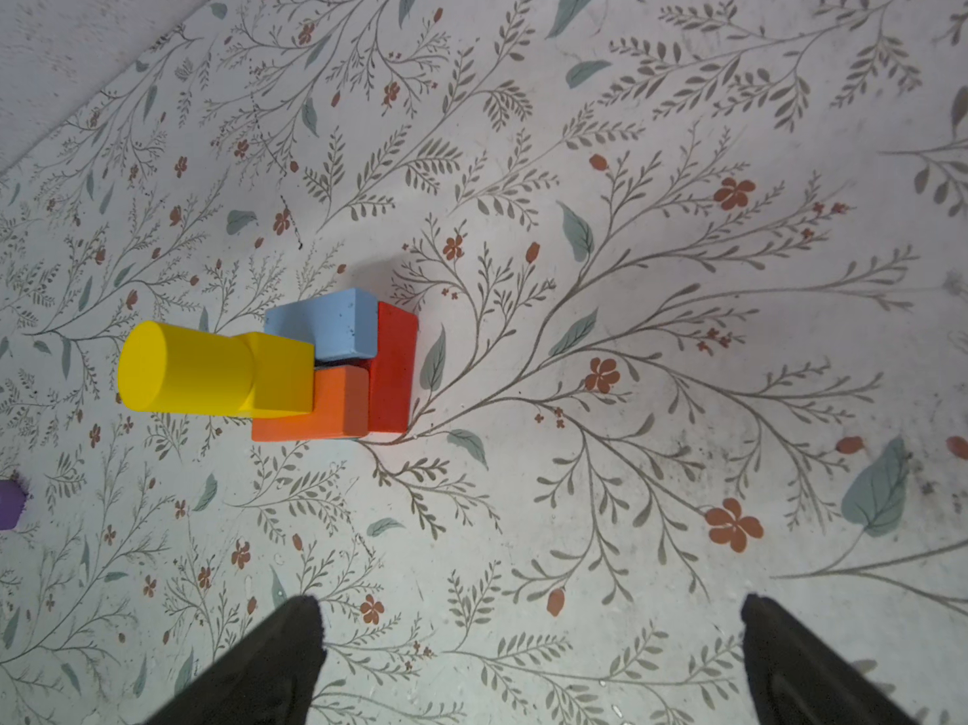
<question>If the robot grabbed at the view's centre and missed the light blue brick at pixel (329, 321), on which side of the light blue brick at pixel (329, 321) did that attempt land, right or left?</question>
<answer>right</answer>
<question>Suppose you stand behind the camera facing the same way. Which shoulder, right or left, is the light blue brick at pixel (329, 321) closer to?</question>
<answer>left</answer>
